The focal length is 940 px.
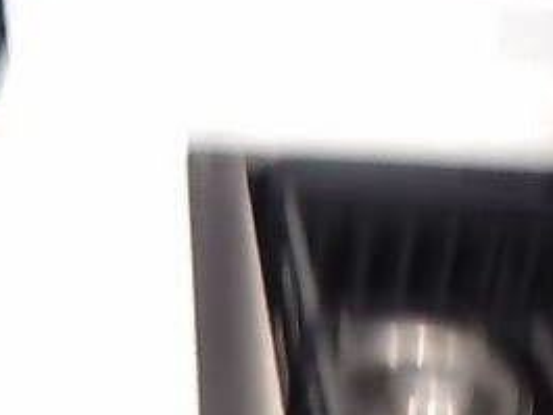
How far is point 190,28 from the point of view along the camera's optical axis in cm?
52.9

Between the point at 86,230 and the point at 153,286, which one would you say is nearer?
the point at 153,286

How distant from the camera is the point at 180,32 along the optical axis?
52.9 cm

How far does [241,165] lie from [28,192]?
8.9 centimetres

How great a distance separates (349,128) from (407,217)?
0.223ft

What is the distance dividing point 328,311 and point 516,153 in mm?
120

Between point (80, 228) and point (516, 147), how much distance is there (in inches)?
8.76

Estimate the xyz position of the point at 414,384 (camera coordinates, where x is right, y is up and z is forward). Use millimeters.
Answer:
(55, -71, 373)

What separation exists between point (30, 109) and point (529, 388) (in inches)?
10.35

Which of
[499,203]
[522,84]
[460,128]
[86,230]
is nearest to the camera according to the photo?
[86,230]

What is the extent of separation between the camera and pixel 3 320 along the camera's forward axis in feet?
0.986

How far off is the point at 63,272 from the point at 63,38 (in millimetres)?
229

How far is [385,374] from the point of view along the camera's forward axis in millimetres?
381

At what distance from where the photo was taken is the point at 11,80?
0.481m

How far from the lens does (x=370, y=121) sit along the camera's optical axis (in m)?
0.477

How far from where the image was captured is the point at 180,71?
514mm

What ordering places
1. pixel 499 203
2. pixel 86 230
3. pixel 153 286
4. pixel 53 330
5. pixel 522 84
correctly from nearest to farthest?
pixel 53 330, pixel 153 286, pixel 86 230, pixel 499 203, pixel 522 84

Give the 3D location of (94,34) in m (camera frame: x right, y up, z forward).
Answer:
(-0.097, 0.092, 0.526)

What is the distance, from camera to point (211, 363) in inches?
11.24

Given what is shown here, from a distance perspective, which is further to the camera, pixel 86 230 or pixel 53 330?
pixel 86 230

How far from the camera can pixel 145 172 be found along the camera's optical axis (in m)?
0.405

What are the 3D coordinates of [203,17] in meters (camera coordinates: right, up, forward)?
(-0.039, 0.101, 0.527)
